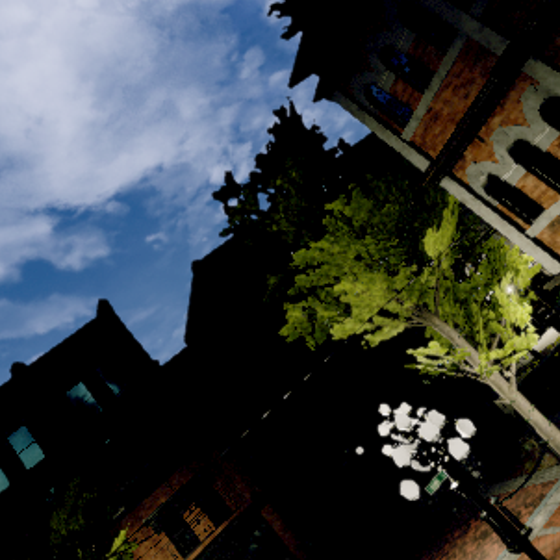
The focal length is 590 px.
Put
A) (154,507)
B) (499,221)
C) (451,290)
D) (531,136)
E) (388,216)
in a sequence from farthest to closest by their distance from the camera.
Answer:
1. (154,507)
2. (451,290)
3. (388,216)
4. (499,221)
5. (531,136)

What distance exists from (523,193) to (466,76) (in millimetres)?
2397

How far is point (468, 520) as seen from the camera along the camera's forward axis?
18.9 meters

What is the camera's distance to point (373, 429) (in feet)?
100

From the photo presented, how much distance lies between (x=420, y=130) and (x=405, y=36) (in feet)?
6.27

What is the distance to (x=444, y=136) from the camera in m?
11.5

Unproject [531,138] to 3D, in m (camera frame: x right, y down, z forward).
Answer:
(3.96, -2.39, 10.28)

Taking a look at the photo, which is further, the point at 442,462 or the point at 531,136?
the point at 531,136

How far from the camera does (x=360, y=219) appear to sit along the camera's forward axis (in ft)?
44.7

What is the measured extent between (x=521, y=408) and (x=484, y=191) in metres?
5.02

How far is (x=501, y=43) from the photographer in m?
9.36

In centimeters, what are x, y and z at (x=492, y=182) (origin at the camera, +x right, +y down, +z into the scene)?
(379, -190, 1165)

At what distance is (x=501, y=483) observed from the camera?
19418mm

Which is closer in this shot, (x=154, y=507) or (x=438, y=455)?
(x=438, y=455)

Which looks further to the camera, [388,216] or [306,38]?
[388,216]

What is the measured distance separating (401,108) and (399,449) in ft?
21.4

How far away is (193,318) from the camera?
37.5 m

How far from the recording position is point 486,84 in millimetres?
9928

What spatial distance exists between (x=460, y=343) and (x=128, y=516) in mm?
17919

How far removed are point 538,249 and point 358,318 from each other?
4.10m

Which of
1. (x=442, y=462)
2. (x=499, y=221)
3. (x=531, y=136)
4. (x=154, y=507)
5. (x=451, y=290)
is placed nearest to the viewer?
(x=442, y=462)

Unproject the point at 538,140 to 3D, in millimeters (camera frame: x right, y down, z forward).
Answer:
(4036, -2337, 10201)

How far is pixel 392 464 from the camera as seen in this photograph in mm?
30037
